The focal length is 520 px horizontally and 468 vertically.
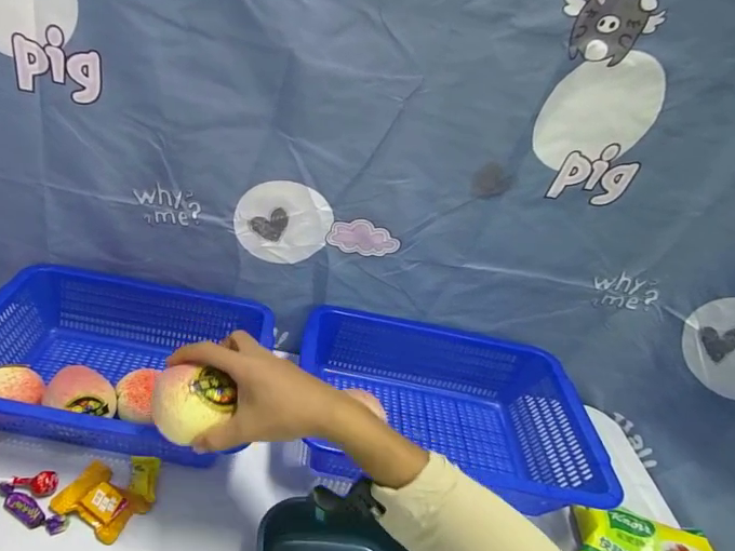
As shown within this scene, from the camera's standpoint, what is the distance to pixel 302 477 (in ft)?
1.978

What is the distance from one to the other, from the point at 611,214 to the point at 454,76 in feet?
0.952

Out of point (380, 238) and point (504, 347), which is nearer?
point (380, 238)

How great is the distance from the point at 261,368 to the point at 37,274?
0.409 meters

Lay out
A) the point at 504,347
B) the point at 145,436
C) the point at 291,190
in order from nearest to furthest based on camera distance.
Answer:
the point at 145,436 < the point at 291,190 < the point at 504,347

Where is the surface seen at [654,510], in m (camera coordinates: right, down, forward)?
(0.350, 0.329, 0.727)

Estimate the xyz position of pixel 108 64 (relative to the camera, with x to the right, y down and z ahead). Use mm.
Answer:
(-268, -247, 507)

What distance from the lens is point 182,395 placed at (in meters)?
0.399

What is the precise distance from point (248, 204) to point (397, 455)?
14.94 inches

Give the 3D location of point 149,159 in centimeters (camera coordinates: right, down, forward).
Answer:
(-25.3, -15.2, 57.4)

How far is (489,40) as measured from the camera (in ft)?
1.812

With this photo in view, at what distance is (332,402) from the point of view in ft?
1.271

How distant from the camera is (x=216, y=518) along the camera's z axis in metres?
0.517

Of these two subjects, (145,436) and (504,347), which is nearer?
(145,436)

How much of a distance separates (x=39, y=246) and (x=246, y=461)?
16.48 inches

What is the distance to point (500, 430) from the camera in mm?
759

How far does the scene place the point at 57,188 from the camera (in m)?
0.584

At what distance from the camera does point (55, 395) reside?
49.3cm

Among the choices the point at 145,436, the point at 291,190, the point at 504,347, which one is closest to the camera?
the point at 145,436

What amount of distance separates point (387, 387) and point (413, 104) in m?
0.426

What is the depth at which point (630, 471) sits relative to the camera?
0.783m

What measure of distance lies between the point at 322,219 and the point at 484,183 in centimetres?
18.9
